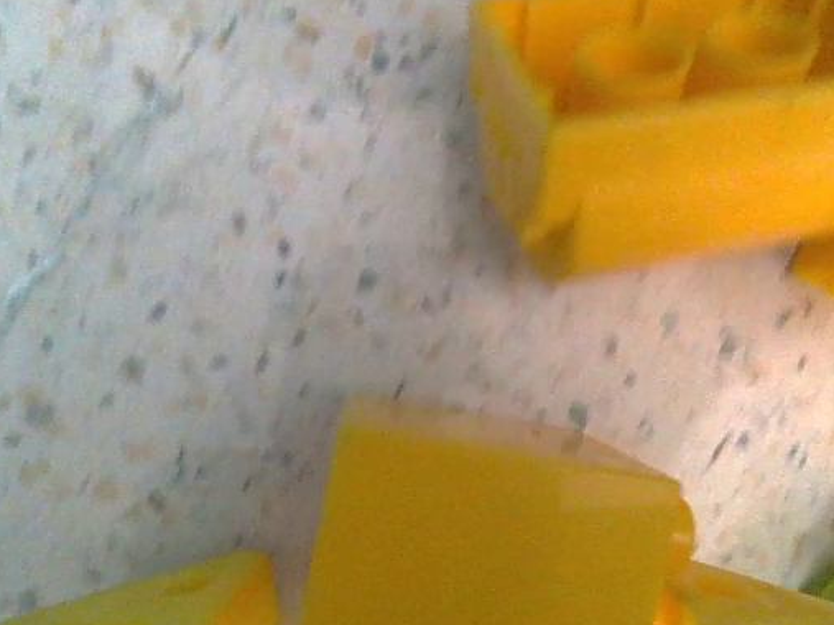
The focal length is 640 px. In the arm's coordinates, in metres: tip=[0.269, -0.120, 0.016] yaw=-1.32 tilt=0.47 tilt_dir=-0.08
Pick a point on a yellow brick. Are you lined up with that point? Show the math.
Yellow brick: at (484, 589)
Going straight down, the gripper lands at: (451, 586)
Offset right in the picture ~ 0.000 m
Offset up in the picture ~ 0.008 m
Picture right, in the arm's axes = (cos(yaw), sin(yaw)) = (cos(-1.32), sin(-1.32)) = (0.248, -0.969)
Picture up, in the arm's axes = (-sin(yaw), cos(yaw)) = (0.969, 0.248)
Move = offset right * picture right + offset up * picture up = 0.000 * (0.248, -0.969) + 0.008 * (0.969, 0.248) = (0.008, 0.002) m
Goal = tip + move = (0.269, -0.120) + (0.008, 0.002) = (0.277, -0.118) m
Distance to move = sqrt(0.008**2 + 0.002**2) = 0.008 m
Lined up (within 0.02 m)? 0.008 < 0.02, so yes
